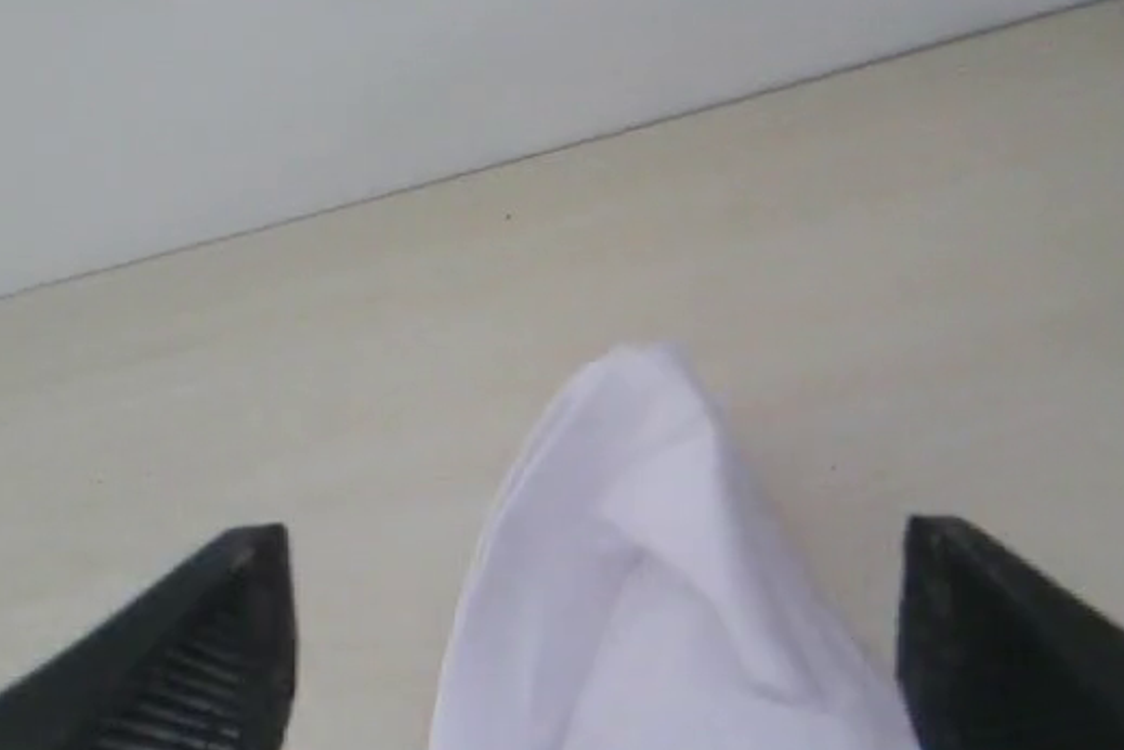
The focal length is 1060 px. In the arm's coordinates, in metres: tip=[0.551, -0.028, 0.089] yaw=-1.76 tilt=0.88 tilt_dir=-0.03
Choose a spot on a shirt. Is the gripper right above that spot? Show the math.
Shirt: pixel (657, 666)
Going straight down, the gripper lands at: (699, 746)
Offset right in the picture ≈ -0.008 m
Offset up in the picture ≈ 0.017 m
Picture right, in the arm's axes = (cos(yaw), sin(yaw)) = (cos(-1.76), sin(-1.76)) = (-0.188, -0.982)
Picture up, in the arm's axes = (-sin(yaw), cos(yaw)) = (0.982, -0.188)
Move = offset right × picture right + offset up × picture up = -0.008 × (-0.188, -0.982) + 0.017 × (0.982, -0.188) = (0.018, 0.005) m
New position = tip + move = (0.551, -0.028) + (0.018, 0.005) = (0.569, -0.023) m
Length of the move = √(0.018² + 0.005²) = 0.019 m
Lined up (within 0.02 m)? 0.019 < 0.02, so yes
